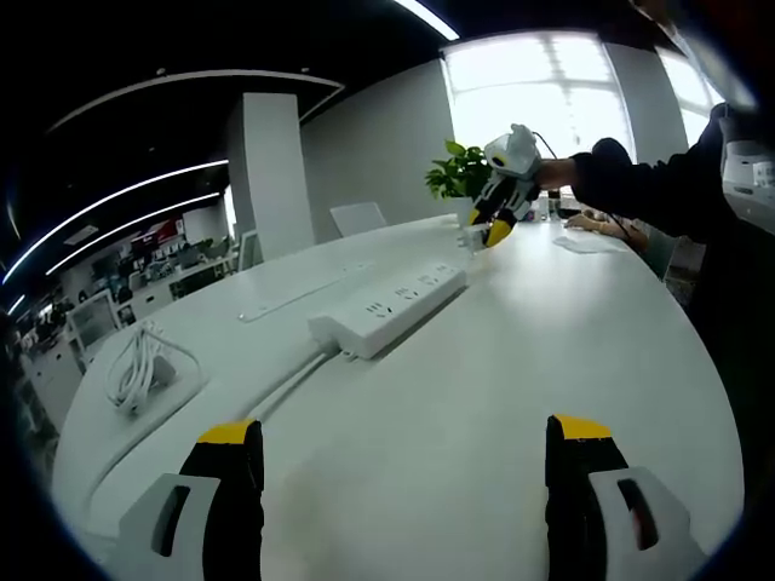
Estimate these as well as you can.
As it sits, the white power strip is 0.032 m tall.
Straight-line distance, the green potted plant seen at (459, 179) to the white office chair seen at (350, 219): 0.778 m.
